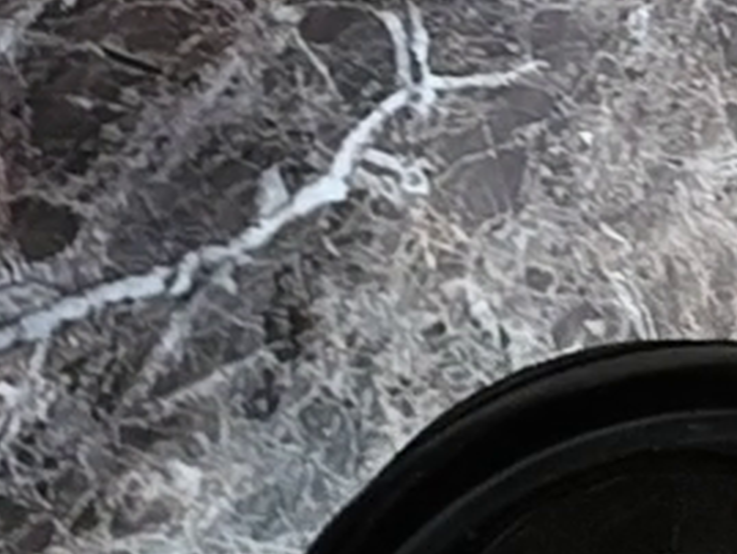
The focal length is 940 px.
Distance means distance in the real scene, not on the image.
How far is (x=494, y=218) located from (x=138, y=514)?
0.129 meters

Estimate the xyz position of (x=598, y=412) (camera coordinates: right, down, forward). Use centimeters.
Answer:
(2.2, 1.3, 8.8)

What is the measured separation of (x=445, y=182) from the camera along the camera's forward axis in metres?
0.264

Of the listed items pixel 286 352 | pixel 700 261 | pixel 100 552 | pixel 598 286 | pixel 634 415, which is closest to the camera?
pixel 634 415

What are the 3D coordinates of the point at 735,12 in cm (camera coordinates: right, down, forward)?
(14.5, -10.0, 33.9)

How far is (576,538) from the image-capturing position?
0.100 meters

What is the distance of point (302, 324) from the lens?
23.7cm

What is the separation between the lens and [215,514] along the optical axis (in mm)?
219

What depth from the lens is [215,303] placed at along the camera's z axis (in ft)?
0.748

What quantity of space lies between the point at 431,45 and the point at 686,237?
10.9 cm

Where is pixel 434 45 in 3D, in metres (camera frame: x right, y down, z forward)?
(0.020, -0.068, 0.270)

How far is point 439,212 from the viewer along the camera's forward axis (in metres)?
0.261

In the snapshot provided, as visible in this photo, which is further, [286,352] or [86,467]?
[286,352]

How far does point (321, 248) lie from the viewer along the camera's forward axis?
24.3 cm

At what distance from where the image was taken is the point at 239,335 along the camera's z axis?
23.0cm

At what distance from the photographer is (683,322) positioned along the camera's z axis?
0.296 meters

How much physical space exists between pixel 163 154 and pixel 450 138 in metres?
0.085

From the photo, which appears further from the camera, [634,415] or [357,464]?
[357,464]

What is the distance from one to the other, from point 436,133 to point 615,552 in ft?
0.589

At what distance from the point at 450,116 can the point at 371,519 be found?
0.194 metres

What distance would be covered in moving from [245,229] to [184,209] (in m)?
0.016

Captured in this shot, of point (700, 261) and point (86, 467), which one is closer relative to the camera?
point (86, 467)

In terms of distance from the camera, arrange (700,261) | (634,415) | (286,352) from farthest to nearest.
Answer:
(700,261)
(286,352)
(634,415)
